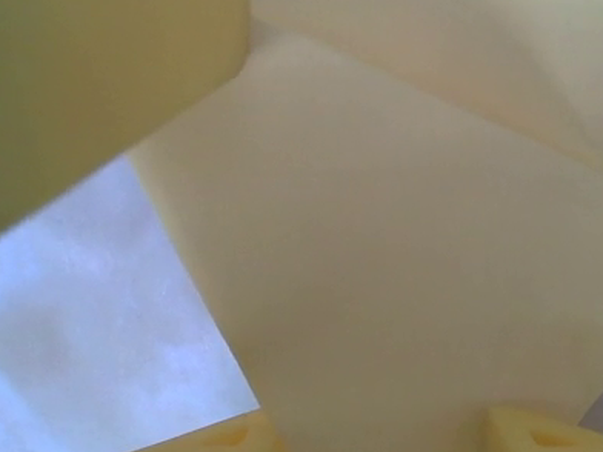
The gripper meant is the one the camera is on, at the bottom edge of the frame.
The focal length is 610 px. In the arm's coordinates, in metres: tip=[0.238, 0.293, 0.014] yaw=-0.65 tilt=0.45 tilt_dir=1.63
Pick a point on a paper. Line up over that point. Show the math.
Paper: at (402, 294)
Going straight down, the gripper lands at: (401, 420)
Offset right in the picture ≈ 0.000 m
Offset up in the picture ≈ 0.021 m
Picture right, in the arm's axes = (cos(yaw), sin(yaw)) = (cos(-0.65), sin(-0.65)) = (0.796, -0.605)
Picture up, in the arm's axes = (-sin(yaw), cos(yaw)) = (0.605, 0.796)
Move = offset right * picture right + offset up * picture up = 0.000 * (0.796, -0.605) + 0.021 * (0.605, 0.796) = (0.013, 0.017) m
Target = tip + move = (0.238, 0.293) + (0.013, 0.017) = (0.251, 0.310) m
Length of the move = sqrt(0.013^2 + 0.017^2) = 0.021 m
Lined up before the move (within 0.02 m)? 0.021 >= 0.02, so no
